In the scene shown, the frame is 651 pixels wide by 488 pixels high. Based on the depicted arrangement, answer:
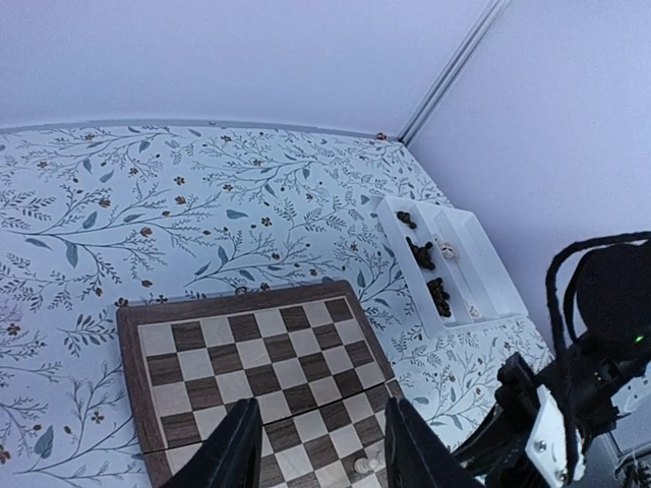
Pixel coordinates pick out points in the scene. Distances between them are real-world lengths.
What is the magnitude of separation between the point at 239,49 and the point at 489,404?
70.3 centimetres

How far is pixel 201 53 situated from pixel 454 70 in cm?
61.3

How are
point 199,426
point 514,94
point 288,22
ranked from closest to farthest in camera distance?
point 199,426, point 288,22, point 514,94

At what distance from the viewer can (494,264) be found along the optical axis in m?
0.662

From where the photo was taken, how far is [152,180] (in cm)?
44.6

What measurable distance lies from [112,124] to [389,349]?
0.551m

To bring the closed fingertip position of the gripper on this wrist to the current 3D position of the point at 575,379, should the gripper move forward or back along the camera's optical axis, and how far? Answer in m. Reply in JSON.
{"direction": "forward", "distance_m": 0.094}

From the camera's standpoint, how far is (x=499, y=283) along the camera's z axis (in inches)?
25.41

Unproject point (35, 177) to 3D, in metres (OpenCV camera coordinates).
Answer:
(-0.391, -0.084, 0.354)

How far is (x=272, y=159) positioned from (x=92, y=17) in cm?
38.4

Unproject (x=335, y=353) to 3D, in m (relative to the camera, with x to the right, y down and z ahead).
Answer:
(0.014, 0.128, 0.375)

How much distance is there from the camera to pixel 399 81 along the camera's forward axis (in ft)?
2.475

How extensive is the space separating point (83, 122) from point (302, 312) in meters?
0.461

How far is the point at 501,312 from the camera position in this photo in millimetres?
602

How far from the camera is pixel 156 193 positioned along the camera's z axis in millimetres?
436

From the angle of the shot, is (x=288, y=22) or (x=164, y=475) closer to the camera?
(x=164, y=475)

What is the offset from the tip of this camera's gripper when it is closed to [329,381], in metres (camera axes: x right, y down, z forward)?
(0.006, 0.100, 0.255)

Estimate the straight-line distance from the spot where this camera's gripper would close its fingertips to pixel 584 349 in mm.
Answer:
217

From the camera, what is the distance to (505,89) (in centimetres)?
68.8

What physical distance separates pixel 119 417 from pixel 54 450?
0.075 m

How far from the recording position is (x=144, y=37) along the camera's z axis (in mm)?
417

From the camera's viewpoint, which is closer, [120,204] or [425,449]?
[425,449]

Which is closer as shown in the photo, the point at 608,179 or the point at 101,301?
the point at 101,301

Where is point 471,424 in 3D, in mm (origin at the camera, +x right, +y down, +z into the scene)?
(211, 264, 414)

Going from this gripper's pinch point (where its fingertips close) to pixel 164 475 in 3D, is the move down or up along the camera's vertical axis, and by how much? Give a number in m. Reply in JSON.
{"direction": "down", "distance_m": 0.145}

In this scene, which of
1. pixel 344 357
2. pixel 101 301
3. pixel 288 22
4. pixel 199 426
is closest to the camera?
pixel 199 426

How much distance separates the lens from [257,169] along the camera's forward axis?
22.05 inches
